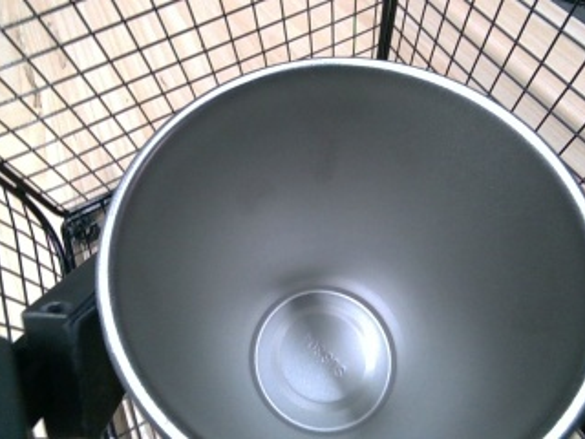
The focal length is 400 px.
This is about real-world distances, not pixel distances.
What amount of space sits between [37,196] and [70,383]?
0.16 m

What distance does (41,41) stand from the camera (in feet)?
0.95

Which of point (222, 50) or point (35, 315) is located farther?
point (222, 50)

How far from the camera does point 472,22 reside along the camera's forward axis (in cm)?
25.9

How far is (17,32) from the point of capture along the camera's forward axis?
297 mm

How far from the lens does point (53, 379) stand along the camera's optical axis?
0.06 metres

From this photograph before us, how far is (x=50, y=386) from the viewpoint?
62 mm

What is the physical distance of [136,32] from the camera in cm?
28.6

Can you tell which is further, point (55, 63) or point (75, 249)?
point (55, 63)

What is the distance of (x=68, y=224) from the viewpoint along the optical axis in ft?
0.68

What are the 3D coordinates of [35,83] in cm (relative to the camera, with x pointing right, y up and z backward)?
(-17.8, 9.4, -27.0)

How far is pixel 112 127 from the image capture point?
0.809 ft

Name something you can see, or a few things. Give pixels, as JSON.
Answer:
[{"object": "cup", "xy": [346, 275]}]

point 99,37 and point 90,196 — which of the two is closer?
point 90,196

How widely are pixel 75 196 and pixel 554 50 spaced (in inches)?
11.74

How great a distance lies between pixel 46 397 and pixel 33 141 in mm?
235

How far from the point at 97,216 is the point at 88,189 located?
0.084ft

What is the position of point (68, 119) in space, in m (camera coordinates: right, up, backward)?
(-0.144, 0.064, -0.252)
